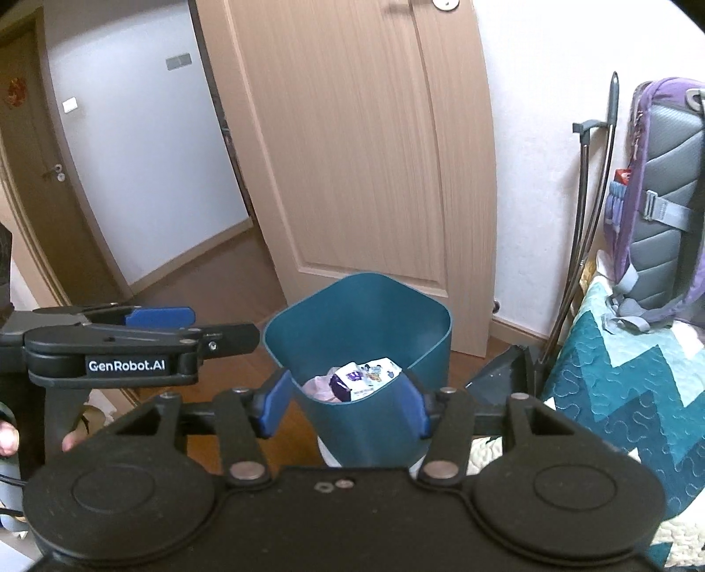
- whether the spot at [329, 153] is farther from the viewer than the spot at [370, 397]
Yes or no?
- yes
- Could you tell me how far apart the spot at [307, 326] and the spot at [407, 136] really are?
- That's roughly 46.0 cm.
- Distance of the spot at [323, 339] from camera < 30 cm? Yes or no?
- no
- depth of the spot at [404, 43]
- I'd say 50.1 cm.
